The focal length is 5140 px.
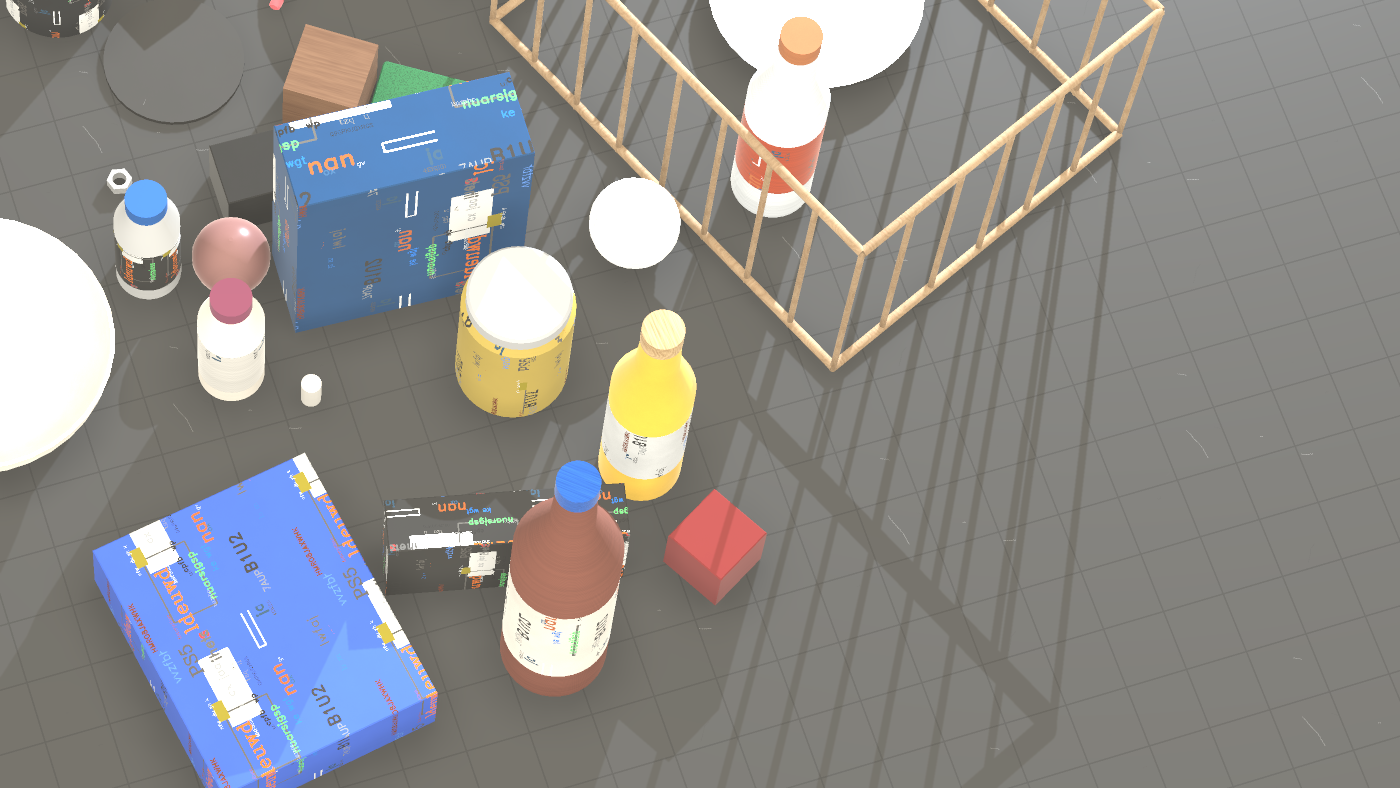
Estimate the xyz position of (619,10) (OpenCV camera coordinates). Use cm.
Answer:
(-5.7, -27.1, 362.3)

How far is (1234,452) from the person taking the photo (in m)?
3.74

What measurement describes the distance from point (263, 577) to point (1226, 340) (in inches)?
29.09

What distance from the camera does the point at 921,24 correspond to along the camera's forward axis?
3866 mm

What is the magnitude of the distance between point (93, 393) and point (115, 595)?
157mm

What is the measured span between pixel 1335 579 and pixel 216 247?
84.1 cm

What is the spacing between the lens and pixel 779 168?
11.753 ft

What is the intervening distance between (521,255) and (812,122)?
0.761 feet

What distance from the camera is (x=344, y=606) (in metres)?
3.58

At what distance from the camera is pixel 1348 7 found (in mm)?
3902

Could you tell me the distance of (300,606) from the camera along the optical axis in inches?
140.78

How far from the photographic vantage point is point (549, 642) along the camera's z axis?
3.53 m

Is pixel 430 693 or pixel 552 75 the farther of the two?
pixel 552 75

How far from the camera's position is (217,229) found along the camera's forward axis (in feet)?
12.11

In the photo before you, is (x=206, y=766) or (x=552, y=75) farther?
(x=552, y=75)

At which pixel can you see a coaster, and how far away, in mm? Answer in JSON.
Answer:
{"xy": [173, 61], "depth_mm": 3798}

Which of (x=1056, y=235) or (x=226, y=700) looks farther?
(x=1056, y=235)

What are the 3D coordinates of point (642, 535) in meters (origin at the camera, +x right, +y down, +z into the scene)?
(-0.041, 0.101, 3.680)
